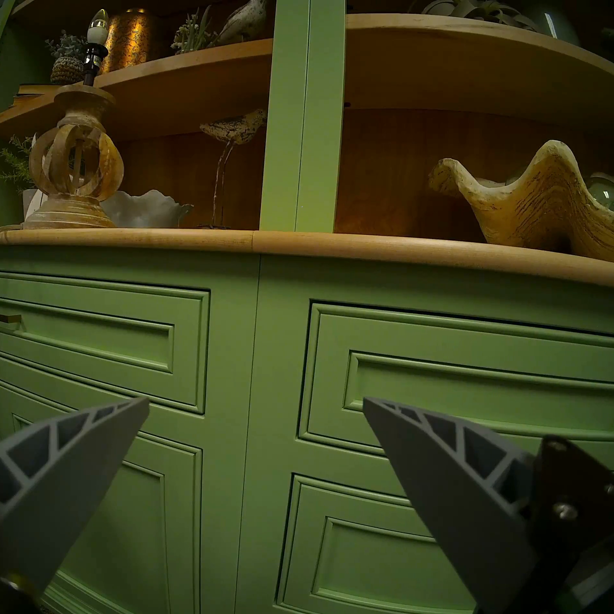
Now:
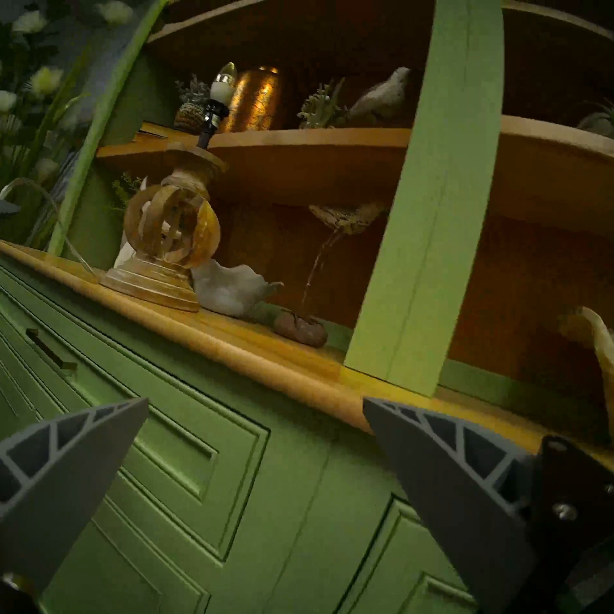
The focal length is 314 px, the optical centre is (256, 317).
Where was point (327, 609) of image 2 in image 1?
[292, 412]
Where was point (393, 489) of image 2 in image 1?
[310, 296]
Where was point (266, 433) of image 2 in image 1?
[207, 293]
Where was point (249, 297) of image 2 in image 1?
[164, 222]
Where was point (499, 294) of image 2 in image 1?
[379, 174]
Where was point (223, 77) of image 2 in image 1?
[97, 22]
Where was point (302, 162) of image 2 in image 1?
[184, 86]
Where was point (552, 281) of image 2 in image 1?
[422, 154]
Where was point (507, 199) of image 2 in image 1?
[370, 90]
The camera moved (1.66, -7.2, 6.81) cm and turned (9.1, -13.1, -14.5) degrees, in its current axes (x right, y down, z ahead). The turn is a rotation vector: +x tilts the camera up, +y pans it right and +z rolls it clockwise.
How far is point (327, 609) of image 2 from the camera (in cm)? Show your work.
In image 1: (292, 412)
Lens distortion: too large to triangulate
Depth ≈ 20.7 cm
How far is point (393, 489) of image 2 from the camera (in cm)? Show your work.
In image 1: (310, 296)
Lens distortion: too large to triangulate
Depth ≈ 20.0 cm
